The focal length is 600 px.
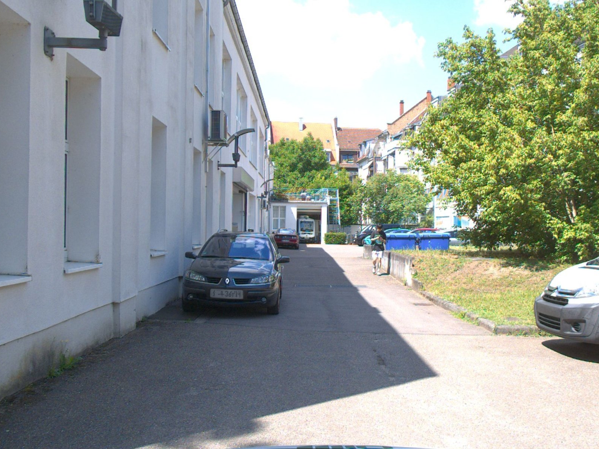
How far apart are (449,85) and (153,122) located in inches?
451

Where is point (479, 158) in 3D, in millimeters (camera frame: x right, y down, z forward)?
(5282, -1838, 17609)

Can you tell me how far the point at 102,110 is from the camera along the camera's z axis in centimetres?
766

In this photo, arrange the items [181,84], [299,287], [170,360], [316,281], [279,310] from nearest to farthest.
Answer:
[170,360]
[279,310]
[181,84]
[299,287]
[316,281]

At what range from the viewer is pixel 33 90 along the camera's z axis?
18.7 ft

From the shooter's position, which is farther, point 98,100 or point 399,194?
point 399,194

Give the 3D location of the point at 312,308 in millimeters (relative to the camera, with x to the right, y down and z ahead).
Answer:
(253, 1633, 12328)

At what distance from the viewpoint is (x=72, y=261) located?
7.65 metres

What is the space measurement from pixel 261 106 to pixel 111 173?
2886cm

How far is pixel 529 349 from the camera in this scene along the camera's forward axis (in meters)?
8.28

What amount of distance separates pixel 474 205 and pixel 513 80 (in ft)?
12.5

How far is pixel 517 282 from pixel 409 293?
2.80 meters

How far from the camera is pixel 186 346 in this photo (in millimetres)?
7947

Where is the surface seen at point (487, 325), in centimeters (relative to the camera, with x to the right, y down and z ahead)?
(312, 159, 998)

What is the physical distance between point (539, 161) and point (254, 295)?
9553mm

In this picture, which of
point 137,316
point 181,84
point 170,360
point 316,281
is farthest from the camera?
point 316,281

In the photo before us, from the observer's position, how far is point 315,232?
63712 millimetres

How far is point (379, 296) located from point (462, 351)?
709 centimetres

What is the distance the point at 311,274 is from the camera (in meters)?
21.2

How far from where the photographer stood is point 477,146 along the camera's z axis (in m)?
17.4

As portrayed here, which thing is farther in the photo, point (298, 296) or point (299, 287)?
point (299, 287)

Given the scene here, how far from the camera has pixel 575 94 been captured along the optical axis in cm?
1573

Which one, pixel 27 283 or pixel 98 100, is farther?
pixel 98 100
